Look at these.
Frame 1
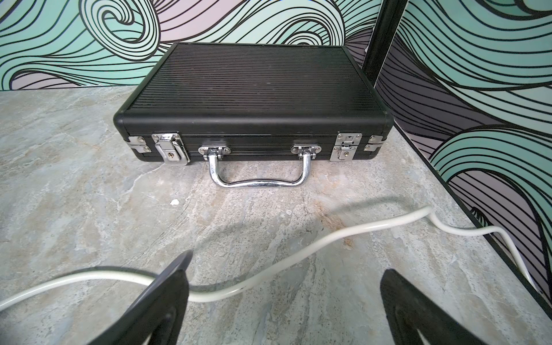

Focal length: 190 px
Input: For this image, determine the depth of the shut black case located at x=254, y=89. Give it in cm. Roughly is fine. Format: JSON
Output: {"answer_cm": 25}
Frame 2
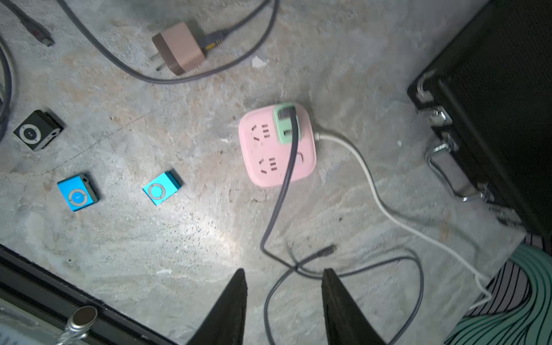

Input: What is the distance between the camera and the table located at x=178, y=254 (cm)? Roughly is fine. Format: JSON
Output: {"answer_cm": 29}
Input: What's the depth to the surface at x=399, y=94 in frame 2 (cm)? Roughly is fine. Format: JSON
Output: {"answer_cm": 31}
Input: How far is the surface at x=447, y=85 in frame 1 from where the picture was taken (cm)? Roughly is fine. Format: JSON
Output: {"answer_cm": 28}
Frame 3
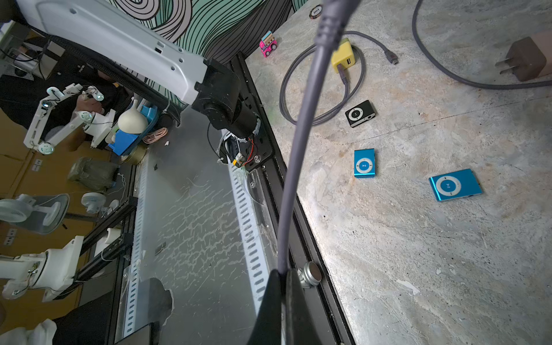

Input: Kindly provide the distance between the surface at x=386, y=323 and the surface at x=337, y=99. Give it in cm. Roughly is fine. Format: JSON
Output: {"answer_cm": 32}
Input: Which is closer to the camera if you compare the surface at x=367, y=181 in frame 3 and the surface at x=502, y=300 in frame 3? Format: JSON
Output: {"answer": "surface at x=502, y=300 in frame 3"}
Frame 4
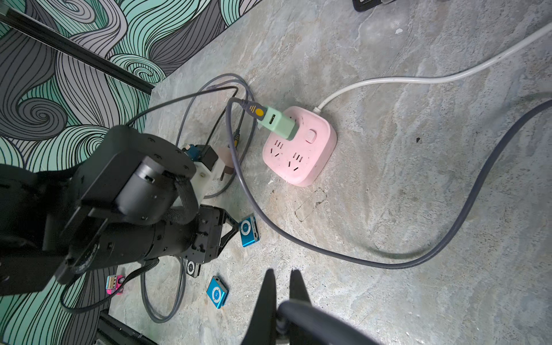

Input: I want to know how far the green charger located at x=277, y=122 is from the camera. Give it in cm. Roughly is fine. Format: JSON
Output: {"answer_cm": 26}
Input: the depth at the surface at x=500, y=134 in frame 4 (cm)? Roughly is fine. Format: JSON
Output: {"answer_cm": 19}
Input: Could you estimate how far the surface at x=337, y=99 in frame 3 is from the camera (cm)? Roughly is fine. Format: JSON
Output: {"answer_cm": 36}
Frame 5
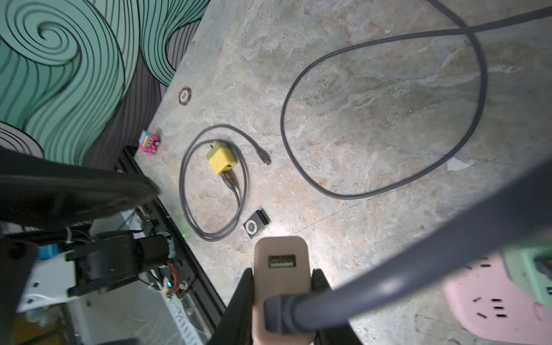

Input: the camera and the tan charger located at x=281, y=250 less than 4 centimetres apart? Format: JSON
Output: {"answer": false}
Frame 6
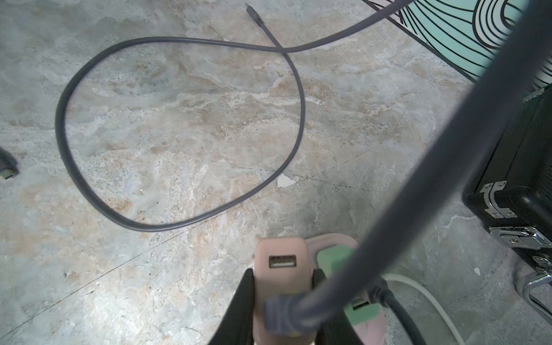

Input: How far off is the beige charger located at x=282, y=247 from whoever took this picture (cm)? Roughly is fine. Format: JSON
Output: {"answer_cm": 9}
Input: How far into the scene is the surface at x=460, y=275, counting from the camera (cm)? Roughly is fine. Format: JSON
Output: {"answer_cm": 23}
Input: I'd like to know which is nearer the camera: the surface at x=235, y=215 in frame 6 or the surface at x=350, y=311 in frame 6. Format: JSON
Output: {"answer": "surface at x=350, y=311 in frame 6"}
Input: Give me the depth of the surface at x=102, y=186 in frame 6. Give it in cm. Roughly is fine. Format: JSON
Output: {"answer_cm": 19}
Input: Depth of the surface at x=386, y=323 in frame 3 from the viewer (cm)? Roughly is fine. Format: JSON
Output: {"answer_cm": 22}
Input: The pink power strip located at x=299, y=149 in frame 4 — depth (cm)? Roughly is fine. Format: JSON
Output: {"answer_cm": 28}
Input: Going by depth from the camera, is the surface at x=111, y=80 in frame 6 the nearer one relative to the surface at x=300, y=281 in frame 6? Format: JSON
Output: {"answer": false}
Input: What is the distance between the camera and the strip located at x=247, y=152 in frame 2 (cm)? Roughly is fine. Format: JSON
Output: {"answer_cm": 26}
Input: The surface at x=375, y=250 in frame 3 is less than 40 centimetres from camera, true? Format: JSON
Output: {"answer": true}
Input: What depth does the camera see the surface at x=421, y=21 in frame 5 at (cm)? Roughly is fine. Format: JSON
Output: {"answer_cm": 26}
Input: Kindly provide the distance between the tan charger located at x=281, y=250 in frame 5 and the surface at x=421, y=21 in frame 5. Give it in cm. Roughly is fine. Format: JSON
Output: {"answer_cm": 34}
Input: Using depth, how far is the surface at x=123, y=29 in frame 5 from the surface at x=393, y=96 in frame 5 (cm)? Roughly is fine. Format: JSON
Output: {"answer_cm": 53}
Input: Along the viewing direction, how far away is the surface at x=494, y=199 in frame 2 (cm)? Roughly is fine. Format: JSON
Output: {"answer_cm": 30}
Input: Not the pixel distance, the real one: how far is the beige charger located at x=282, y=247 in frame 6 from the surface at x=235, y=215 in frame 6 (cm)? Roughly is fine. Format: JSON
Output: {"answer_cm": 12}
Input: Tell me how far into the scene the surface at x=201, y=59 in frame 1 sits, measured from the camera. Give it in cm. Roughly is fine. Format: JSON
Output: {"answer_cm": 30}
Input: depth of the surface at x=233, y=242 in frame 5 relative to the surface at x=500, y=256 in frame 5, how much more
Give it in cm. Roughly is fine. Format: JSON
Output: {"answer_cm": 18}
